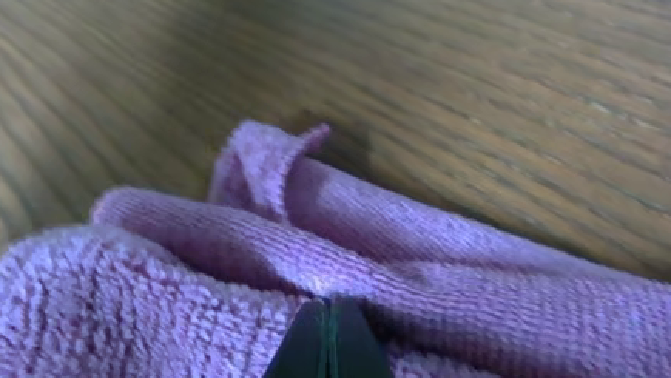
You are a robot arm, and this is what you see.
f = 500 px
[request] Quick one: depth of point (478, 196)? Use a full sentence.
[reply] Point (478, 196) appears at a camera distance of 13.0 cm.
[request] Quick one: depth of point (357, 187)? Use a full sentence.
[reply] Point (357, 187) appears at a camera distance of 13.2 cm.
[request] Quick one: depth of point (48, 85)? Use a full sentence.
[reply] Point (48, 85) appears at a camera distance of 21.1 cm.
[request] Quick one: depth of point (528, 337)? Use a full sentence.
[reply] Point (528, 337) appears at a camera distance of 9.9 cm.
